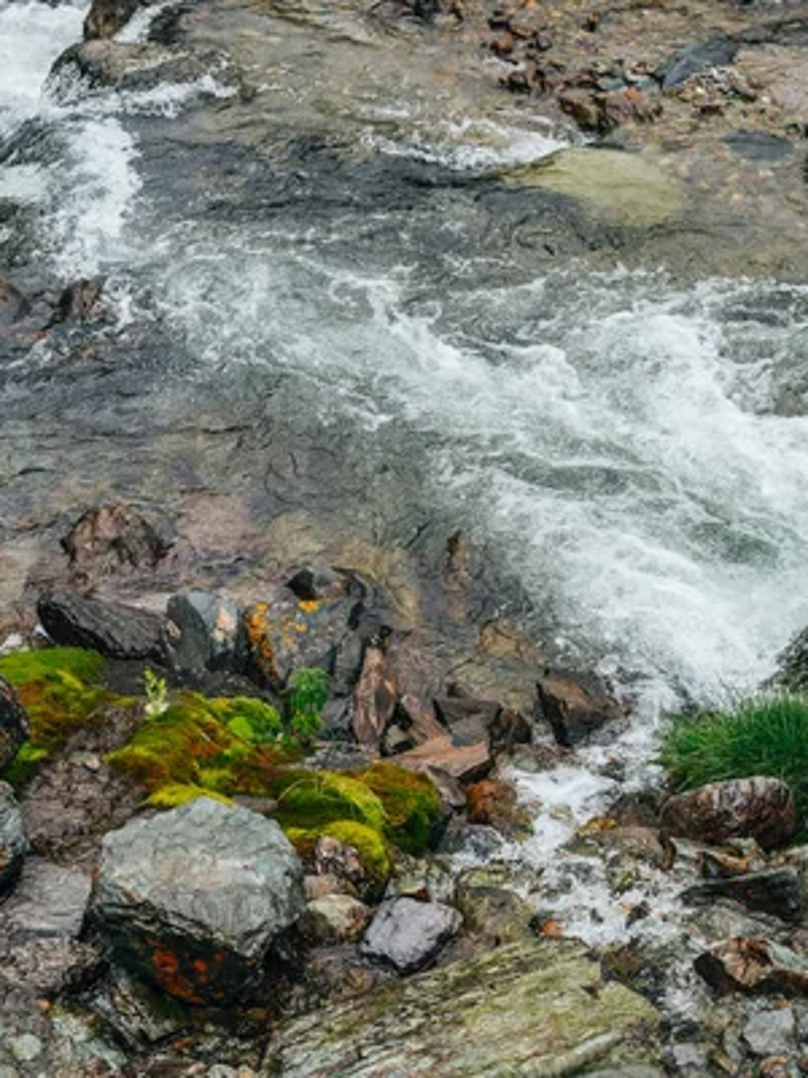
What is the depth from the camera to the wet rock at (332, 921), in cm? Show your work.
Edges: (302, 918), (369, 918)
Real size across the view ≈ 29.2 cm
Apparent size = 369 - 302 = 67 px
Focal length ≈ 1430 px
Depth = focal length · real size / apparent size = 1430 · 29.2 / 67 = 623.2 cm
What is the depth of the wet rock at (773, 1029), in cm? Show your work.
Edges: (741, 1033), (798, 1033)
Real size across the view ≈ 22.7 cm
Apparent size = 798 - 741 = 57 px
Depth = focal length · real size / apparent size = 1430 · 22.7 / 57 = 569.5 cm
